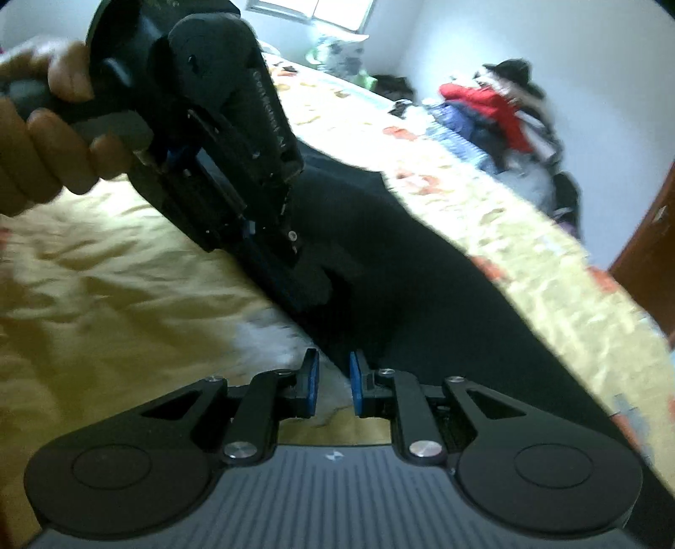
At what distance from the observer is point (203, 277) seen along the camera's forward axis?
0.579ft

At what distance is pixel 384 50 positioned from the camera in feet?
7.827

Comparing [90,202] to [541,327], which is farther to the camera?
[541,327]

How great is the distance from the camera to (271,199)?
11.3 centimetres

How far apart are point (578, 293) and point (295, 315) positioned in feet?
1.337

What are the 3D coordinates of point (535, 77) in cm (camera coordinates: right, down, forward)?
(157.0, -162.4, 168.9)

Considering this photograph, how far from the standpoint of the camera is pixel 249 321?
0.547ft

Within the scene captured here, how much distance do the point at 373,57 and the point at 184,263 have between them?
3.089 m

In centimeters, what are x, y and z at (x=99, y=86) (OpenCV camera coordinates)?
(-9.4, -7.8, 7.9)

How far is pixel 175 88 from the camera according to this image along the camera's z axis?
0.090 metres

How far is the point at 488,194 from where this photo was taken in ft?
1.814

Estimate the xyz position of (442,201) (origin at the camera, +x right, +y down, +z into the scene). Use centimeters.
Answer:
(15.3, -11.8, 41.8)

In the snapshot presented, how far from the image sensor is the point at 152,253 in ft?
0.571

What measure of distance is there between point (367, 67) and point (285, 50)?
0.873m

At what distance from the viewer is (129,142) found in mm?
96

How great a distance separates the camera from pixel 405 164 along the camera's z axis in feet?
1.638

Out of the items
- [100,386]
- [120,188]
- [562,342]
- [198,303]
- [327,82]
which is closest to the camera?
[100,386]

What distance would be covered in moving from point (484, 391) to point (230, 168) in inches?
4.44

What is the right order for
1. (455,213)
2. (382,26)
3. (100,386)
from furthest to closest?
(382,26), (455,213), (100,386)

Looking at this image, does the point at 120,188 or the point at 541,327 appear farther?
the point at 541,327

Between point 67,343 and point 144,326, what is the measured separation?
4.4cm

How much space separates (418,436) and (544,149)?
223.7 cm

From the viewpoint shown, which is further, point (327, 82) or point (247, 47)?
point (327, 82)
